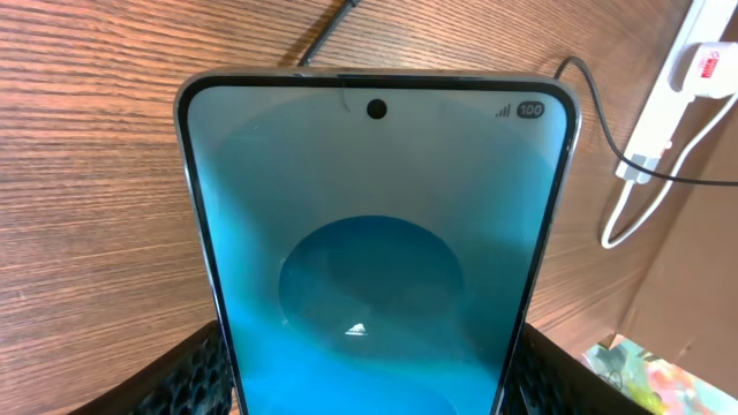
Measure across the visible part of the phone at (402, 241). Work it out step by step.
True span ~ 7.0 cm
Endpoints: (202, 241), (546, 241)
Span in the image = 546 - 202 = 344 px
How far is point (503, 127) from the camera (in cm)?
6.5
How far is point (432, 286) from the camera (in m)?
0.081
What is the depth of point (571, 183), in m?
0.378
